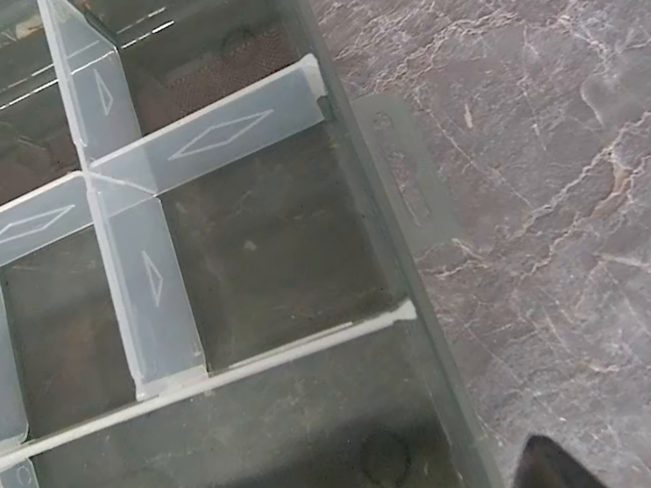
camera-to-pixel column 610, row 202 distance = 199 millimetres
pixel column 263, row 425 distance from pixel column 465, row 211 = 94 millimetres
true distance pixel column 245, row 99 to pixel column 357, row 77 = 64 millimetres
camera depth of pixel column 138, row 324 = 161 millimetres
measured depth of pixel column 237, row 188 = 212 millimetres
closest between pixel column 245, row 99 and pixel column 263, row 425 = Pixel column 245, row 99
